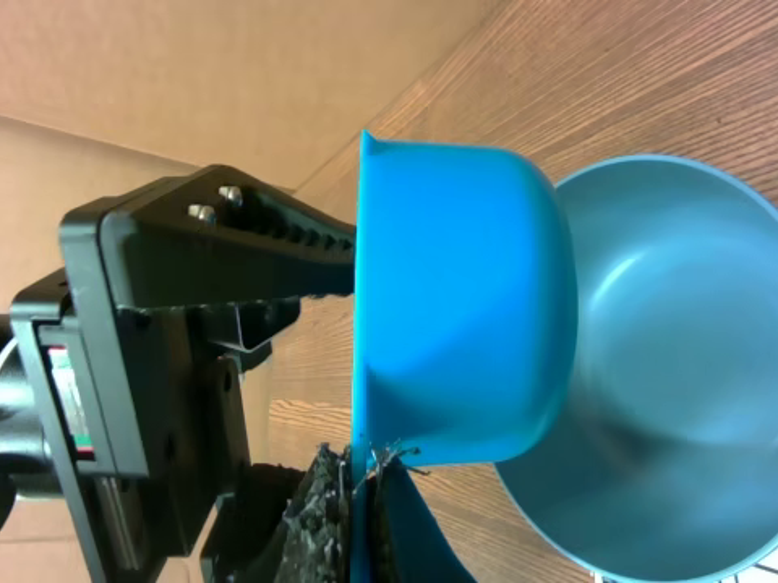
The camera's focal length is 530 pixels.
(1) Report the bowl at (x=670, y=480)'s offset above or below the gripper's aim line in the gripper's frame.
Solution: Down: 4.5 inches.
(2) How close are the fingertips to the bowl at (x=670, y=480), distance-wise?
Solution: 8.5 inches.
